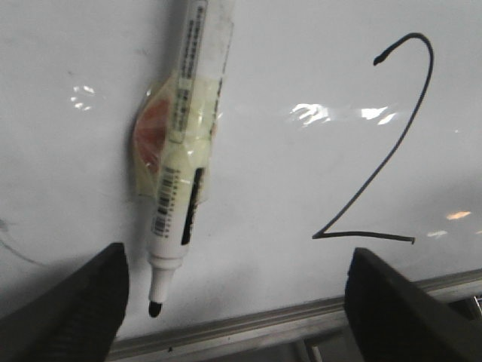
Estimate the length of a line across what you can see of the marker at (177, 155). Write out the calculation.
Physical span: about 1.5 cm
Edge pixels: (161, 153), (208, 161)
Apparent span = sqrt((208 - 161)^2 + (161 - 153)^2) = 48 px
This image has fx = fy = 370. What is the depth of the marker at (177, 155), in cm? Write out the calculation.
Depth = focal length * physical span / apparent span = 370 * 1.5 / 48 = 11.6 cm
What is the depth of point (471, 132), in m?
0.211
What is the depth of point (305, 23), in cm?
14.6
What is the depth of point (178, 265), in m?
0.127
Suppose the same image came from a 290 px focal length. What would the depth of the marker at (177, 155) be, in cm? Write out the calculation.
Depth = focal length * physical span / apparent span = 290 * 1.5 / 48 = 9.1 cm
